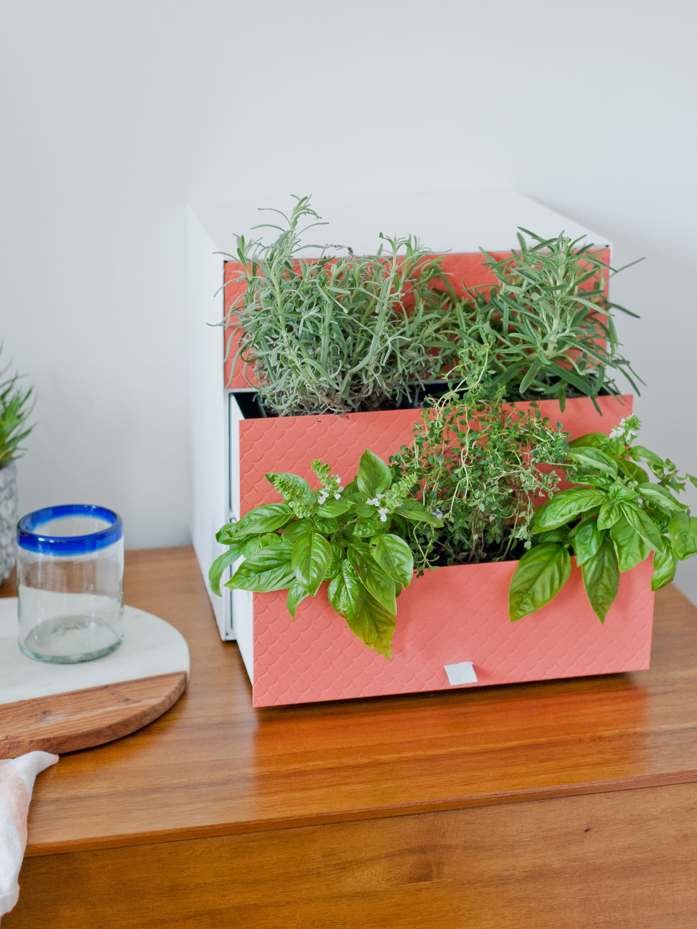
width of the basil plant at pixel (x=330, y=545), in centimeters? Round it. Reply in plain English.

Roughly 14 centimetres.

I need the width of the blue rimmed glass at pixel (x=70, y=582). Report lengths in centimeters. Round it. Reply in plain English.

roughly 7 centimetres

How broad is the lavender plant at pixel (x=337, y=321), in centimeters? Round it. Reply in plain English.

15 centimetres

How long does the blue rimmed glass at pixel (x=70, y=582) measure from end to end, in centimeters? Round it. Reply in plain English.

I make the blue rimmed glass at pixel (x=70, y=582) about 11 centimetres.

